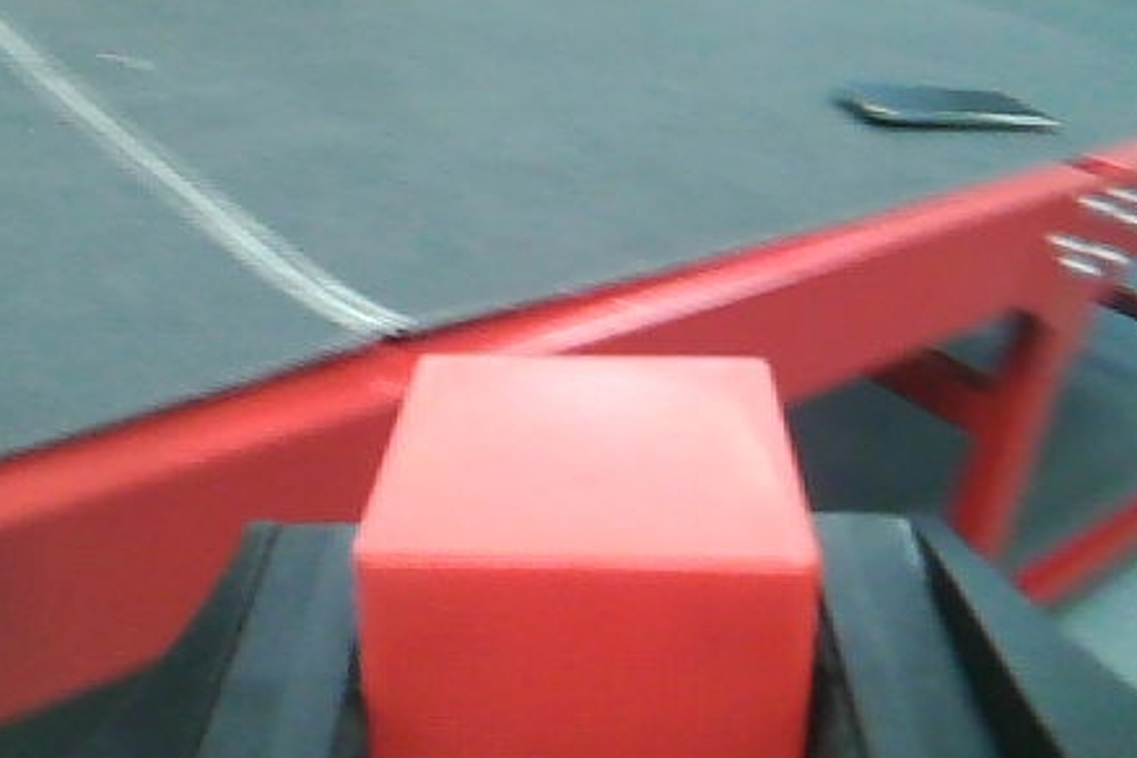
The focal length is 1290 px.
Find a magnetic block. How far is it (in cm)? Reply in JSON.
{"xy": [587, 559], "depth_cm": 9.4}
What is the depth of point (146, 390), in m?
0.561
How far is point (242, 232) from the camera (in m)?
0.720
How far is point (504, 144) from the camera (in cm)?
89.4
